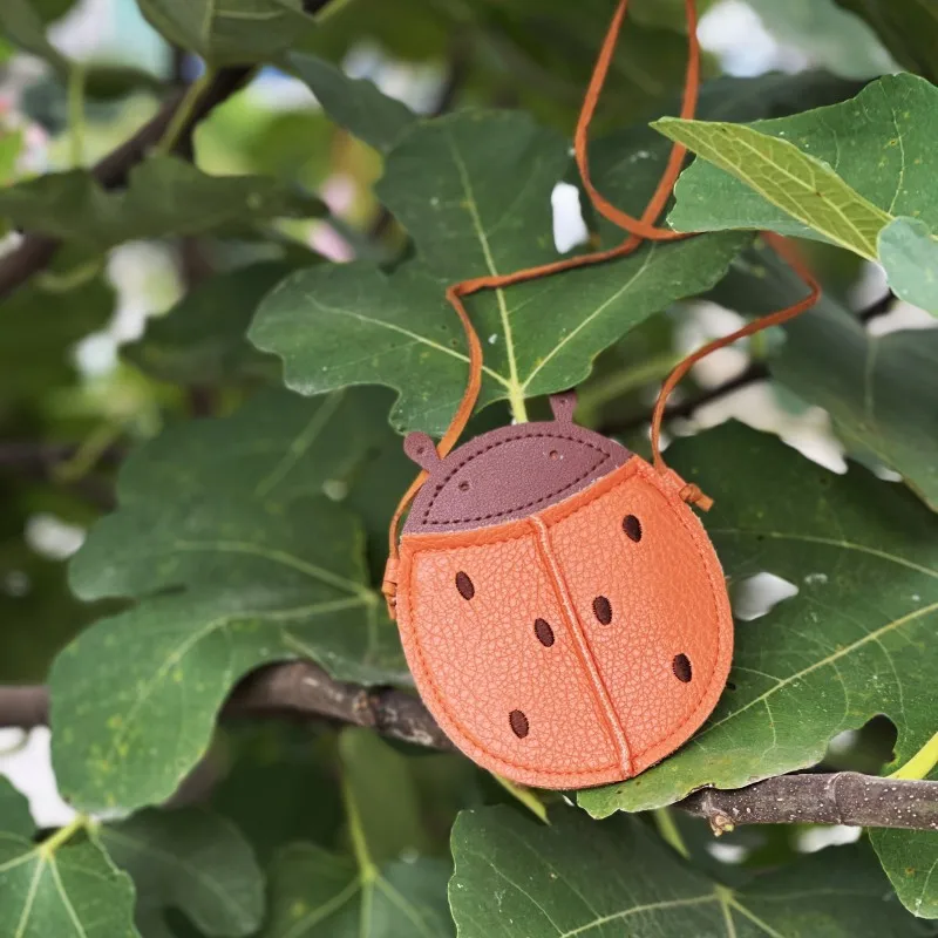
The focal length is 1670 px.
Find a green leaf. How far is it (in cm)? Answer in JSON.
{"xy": [467, 238], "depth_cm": 66.6}
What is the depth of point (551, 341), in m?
0.607
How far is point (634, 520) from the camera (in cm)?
53.7
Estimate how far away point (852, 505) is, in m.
0.629
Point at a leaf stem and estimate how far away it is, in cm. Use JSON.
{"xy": [358, 834], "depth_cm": 74.5}
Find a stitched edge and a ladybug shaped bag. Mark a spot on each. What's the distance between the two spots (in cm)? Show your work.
Stitched edge: pixel (584, 648), depth ≈ 52.5 cm
Ladybug shaped bag: pixel (558, 605), depth ≈ 52.7 cm
Difference across the image ≈ 1.6 cm
Depth difference = 52.7 - 52.5 = 0.2 cm
Distance = √(difference across the image² + depth difference²) = √(1.6² + 0.2²) = 1.6 cm
